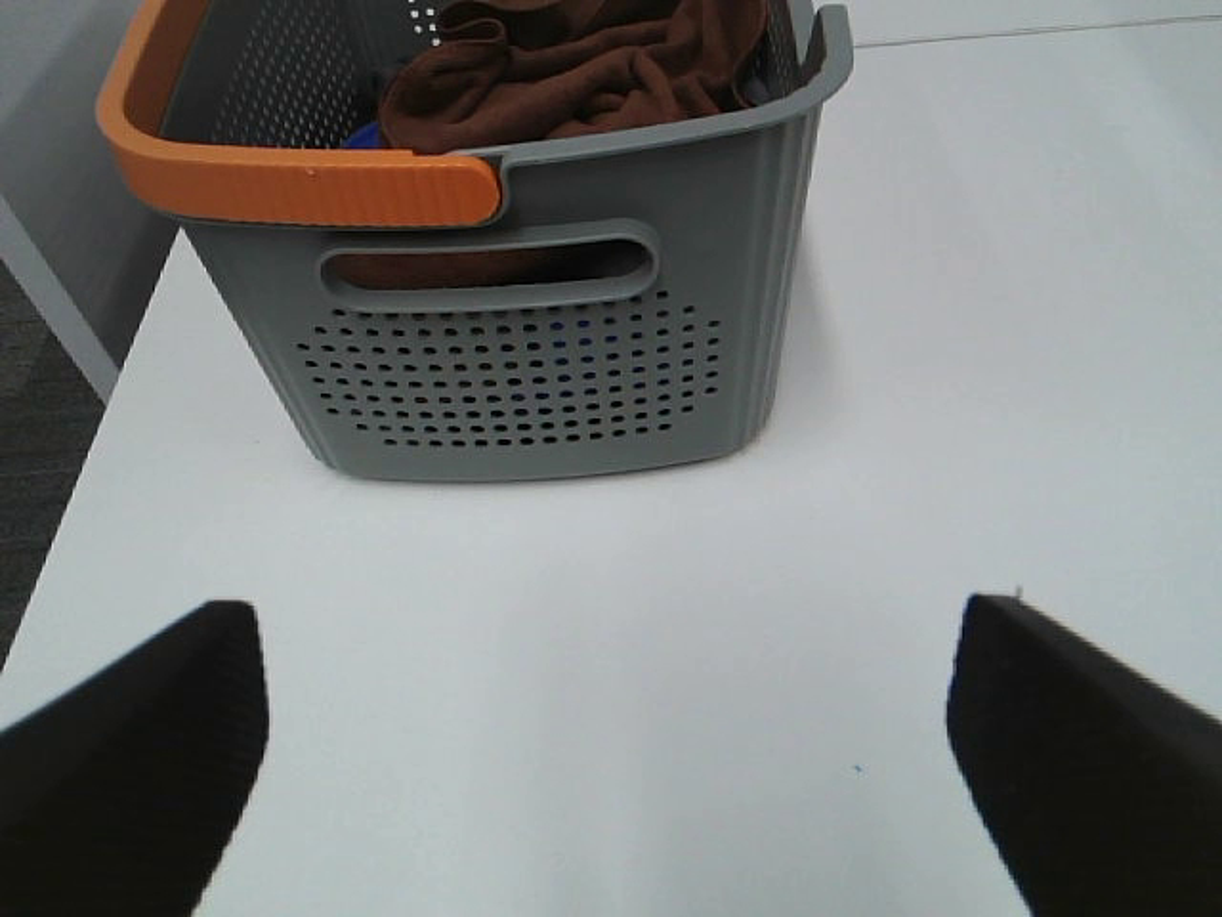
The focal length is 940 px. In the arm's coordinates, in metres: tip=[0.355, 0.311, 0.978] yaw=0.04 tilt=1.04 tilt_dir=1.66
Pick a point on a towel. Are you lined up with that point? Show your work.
Towel: pixel (573, 77)
Spot straight below the gripper: below the picture
Error right in the picture: about -0.024 m
Error up in the picture: about 0.357 m
Picture right, in the arm's axes = (cos(yaw), sin(yaw)) = (cos(0.04), sin(0.04)) = (0.999, 0.040)
Picture up, in the arm's axes = (-sin(yaw), cos(yaw)) = (-0.040, 0.999)
Move = error right * picture right + error up * picture up = -0.024 * (0.999, 0.040) + 0.357 * (-0.040, 0.999) = (-0.038, 0.356) m
Goal = tip + move = (0.355, 0.311) + (-0.038, 0.356) = (0.317, 0.667) m
Length of the move = sqrt((-0.038)^2 + 0.356^2) = 0.358 m
Lined up (within 0.02 m)? 0.358 >= 0.02, so no
